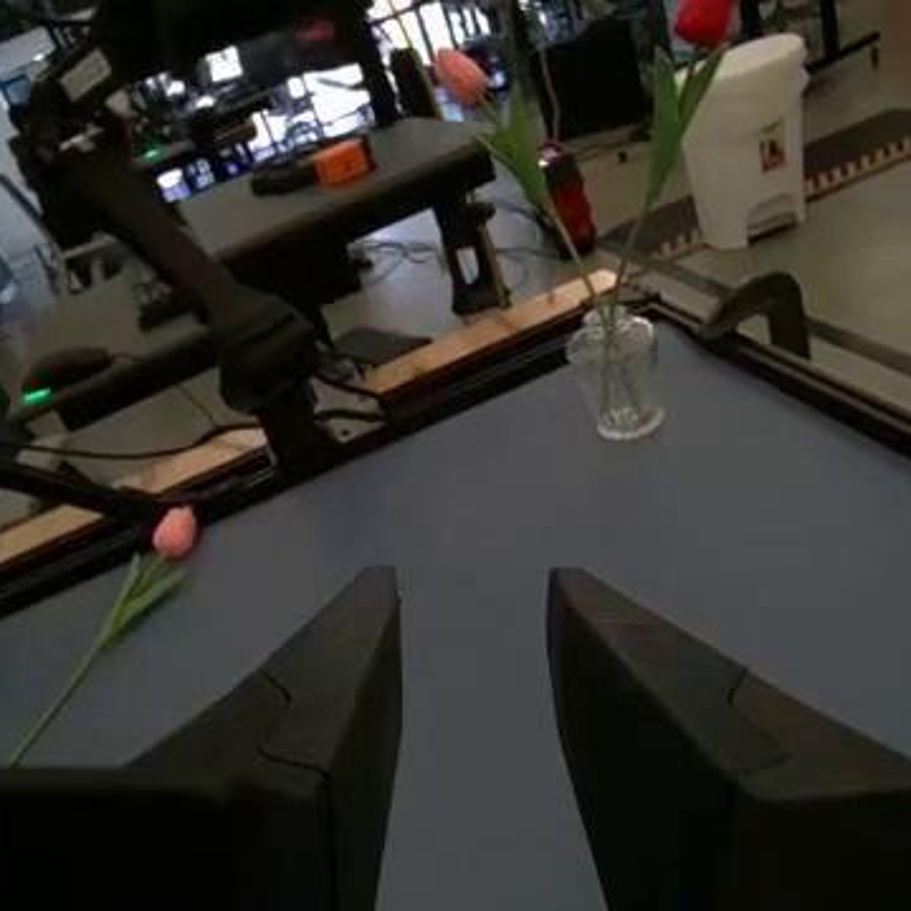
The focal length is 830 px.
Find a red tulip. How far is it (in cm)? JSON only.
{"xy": [459, 74], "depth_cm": 63.7}
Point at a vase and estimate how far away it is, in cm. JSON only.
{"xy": [611, 350], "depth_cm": 62.8}
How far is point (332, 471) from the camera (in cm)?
77.0
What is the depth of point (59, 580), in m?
0.747
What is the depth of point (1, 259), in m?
5.580
